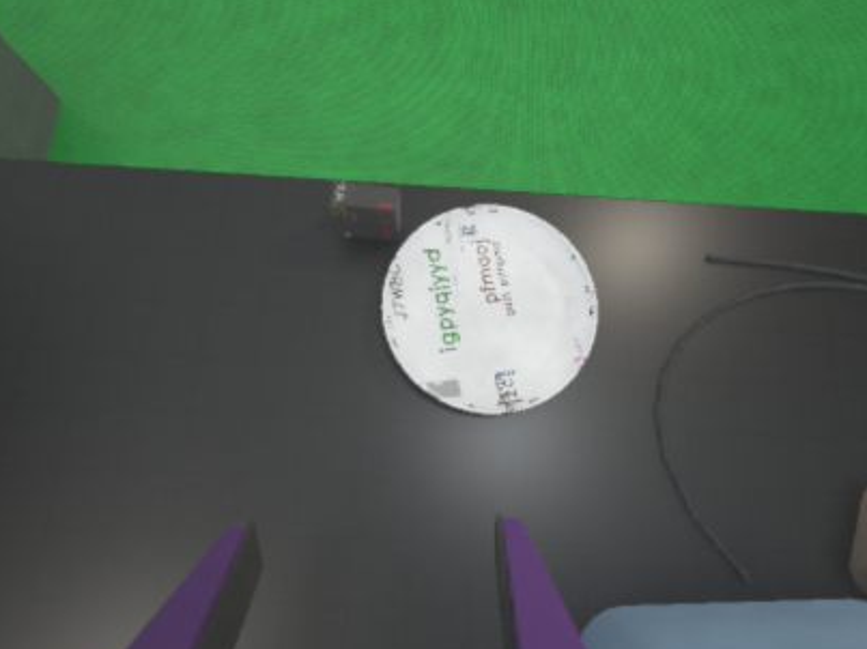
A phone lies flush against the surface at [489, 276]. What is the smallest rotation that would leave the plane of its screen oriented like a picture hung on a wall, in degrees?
90
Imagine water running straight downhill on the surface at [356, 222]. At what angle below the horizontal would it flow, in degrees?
90
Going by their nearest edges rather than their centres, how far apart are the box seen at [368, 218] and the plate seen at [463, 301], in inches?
0.4
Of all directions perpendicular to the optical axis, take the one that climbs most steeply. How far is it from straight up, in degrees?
76
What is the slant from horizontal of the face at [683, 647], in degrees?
90
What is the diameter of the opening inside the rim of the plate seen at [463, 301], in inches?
5.5
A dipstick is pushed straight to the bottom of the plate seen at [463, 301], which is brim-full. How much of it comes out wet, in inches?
0.6
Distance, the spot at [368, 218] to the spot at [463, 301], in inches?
3.4
